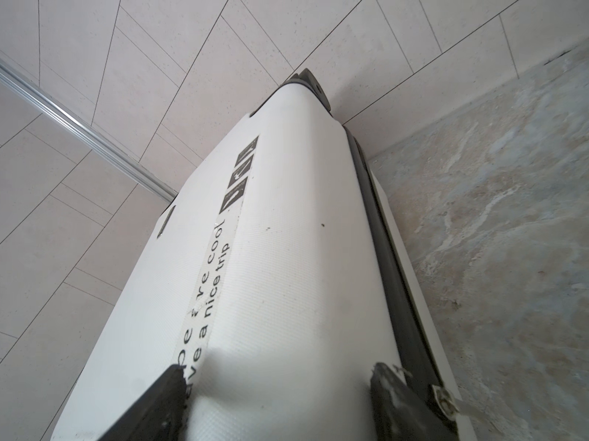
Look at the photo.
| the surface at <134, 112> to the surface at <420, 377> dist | 27 in |
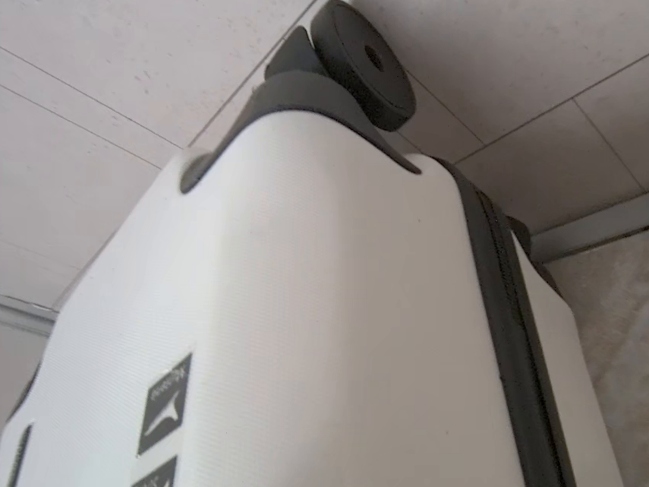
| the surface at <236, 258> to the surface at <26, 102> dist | 12 in |
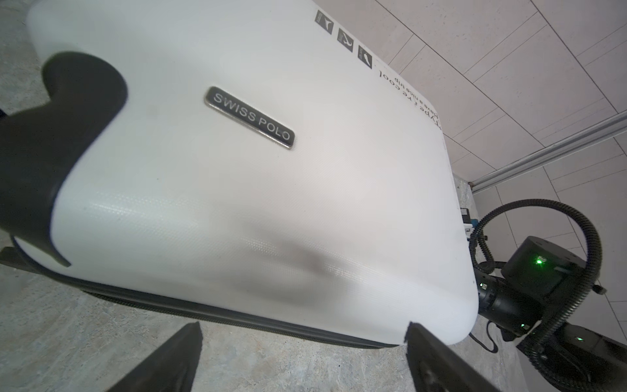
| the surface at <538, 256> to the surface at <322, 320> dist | 10 in |
